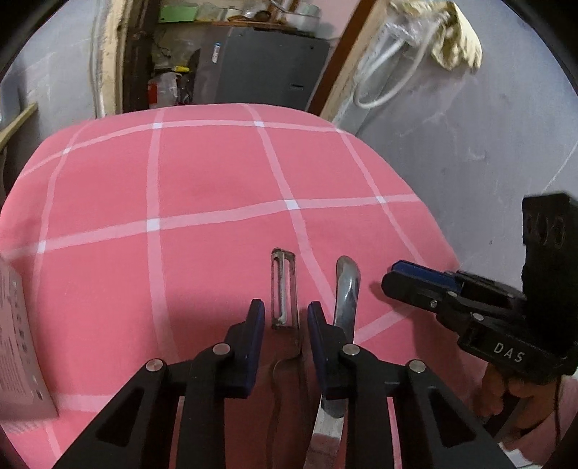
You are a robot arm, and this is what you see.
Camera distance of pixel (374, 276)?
Approximately 17.9 cm
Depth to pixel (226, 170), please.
Approximately 18.4 cm
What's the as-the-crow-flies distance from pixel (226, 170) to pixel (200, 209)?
Approximately 4.7 cm
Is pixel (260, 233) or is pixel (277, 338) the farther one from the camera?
Pixel (260, 233)
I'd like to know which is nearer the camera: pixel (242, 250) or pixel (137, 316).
Pixel (137, 316)
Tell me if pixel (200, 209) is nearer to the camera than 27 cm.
Yep
